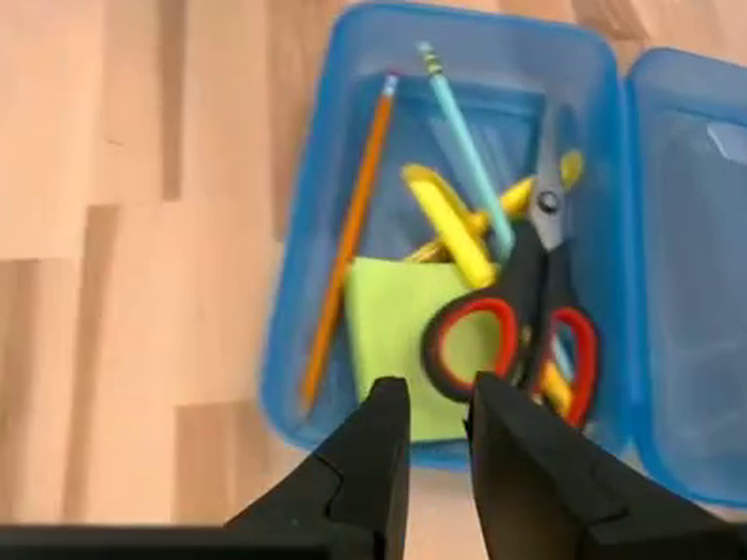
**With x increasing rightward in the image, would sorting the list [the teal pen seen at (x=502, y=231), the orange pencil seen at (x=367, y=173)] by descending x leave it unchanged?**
yes

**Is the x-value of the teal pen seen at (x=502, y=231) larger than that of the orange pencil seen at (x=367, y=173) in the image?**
yes

